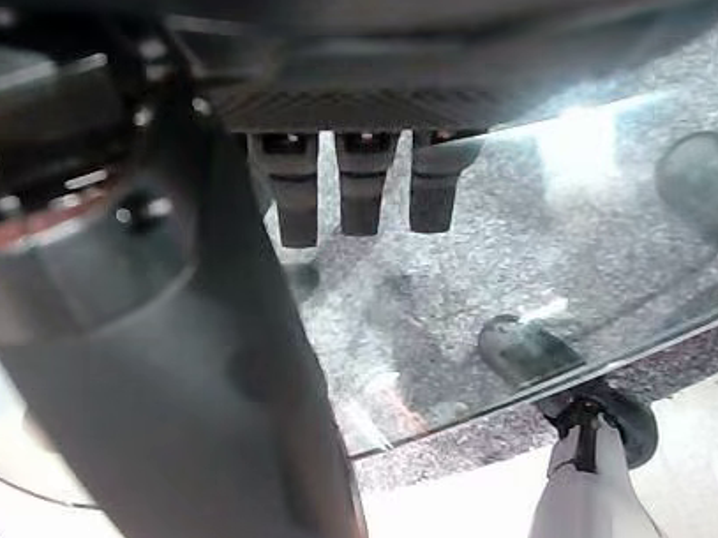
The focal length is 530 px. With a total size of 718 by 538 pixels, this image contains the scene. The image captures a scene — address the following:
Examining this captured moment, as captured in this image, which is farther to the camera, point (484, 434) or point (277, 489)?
point (484, 434)

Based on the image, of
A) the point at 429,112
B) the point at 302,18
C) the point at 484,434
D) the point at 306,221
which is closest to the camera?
the point at 302,18

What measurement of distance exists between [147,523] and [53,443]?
0.020 meters

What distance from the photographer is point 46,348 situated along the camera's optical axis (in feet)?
0.189

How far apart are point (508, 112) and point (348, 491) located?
0.237ft

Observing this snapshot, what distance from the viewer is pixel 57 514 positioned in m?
1.002

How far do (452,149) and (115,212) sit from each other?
88mm

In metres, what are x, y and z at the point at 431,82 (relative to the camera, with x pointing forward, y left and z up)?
(0.064, -0.008, 0.022)

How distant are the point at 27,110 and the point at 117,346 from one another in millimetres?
27

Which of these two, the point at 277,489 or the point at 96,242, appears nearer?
the point at 96,242

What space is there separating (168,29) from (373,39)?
0.020 meters

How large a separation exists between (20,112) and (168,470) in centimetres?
5.0

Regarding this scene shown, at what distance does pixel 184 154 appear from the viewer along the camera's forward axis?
0.061m

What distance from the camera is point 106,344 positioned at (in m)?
0.059

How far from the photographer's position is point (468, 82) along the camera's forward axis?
0.063 metres

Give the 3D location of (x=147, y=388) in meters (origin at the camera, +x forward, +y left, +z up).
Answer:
(0.064, 0.027, -0.015)

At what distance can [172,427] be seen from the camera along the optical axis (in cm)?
6.9

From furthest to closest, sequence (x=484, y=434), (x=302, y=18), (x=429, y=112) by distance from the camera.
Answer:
(x=484, y=434), (x=429, y=112), (x=302, y=18)

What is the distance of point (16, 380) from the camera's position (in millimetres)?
61

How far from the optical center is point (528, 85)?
65mm

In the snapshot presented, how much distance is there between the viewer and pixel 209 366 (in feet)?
0.221

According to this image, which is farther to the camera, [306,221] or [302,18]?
[306,221]

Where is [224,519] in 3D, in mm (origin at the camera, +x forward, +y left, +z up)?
(81, 21, -39)
